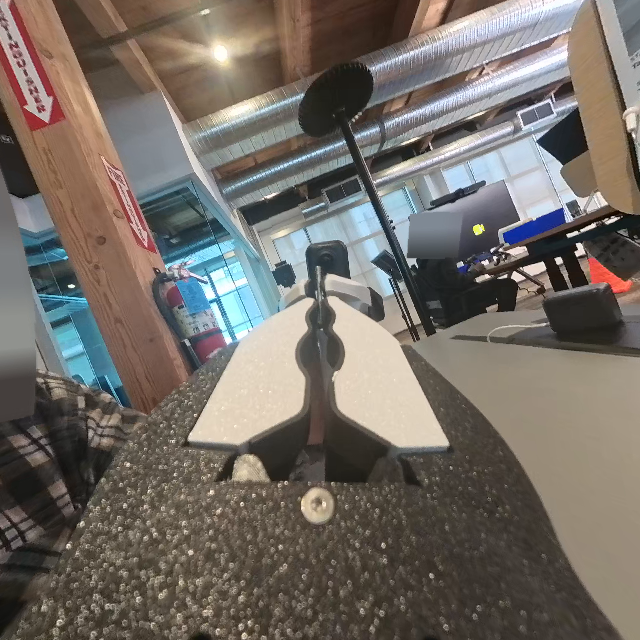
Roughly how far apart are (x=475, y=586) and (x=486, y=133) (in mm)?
6457

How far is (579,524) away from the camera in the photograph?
0.160 metres

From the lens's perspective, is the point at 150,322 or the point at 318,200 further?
the point at 318,200

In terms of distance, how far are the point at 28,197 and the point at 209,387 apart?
10.662 feet

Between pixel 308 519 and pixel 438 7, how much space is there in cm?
445.3

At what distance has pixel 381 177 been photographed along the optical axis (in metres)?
4.653

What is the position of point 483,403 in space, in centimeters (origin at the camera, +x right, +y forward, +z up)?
(19.8, 32.5, -10.2)

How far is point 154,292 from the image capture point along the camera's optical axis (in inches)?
30.09

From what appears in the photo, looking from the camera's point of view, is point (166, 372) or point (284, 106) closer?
point (166, 372)

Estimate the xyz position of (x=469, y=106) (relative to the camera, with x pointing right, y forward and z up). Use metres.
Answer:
(1.942, 3.489, 2.774)

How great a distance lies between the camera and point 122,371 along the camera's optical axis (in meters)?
0.758

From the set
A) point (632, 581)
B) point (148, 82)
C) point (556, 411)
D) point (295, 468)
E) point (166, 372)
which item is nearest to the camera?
point (632, 581)

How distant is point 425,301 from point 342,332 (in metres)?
2.756

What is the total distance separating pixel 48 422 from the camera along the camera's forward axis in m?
0.304

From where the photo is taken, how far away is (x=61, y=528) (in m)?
0.254

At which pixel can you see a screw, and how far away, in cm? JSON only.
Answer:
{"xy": [318, 277], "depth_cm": 15.4}

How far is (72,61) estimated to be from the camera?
2.919 ft

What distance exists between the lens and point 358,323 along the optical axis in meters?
0.106
